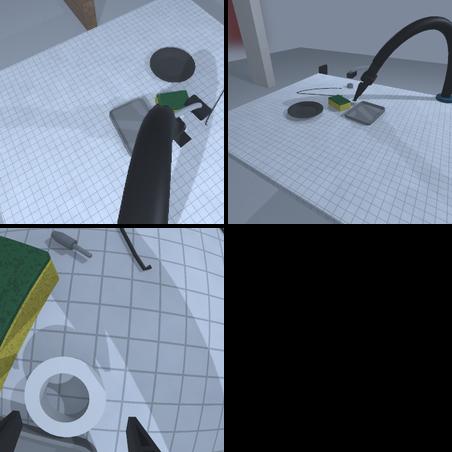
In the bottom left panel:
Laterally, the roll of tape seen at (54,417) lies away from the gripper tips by 1.4 cm left.
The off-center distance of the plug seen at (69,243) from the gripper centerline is 0.8 cm left.
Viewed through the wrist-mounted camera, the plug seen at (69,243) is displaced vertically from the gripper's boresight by 10.6 cm up.
